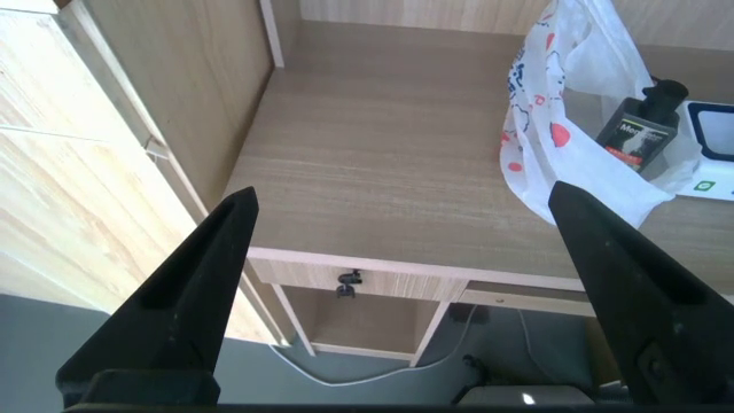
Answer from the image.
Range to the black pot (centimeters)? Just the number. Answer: not found
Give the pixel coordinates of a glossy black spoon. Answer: not found
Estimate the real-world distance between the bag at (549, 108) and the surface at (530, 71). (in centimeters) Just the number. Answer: 7.7
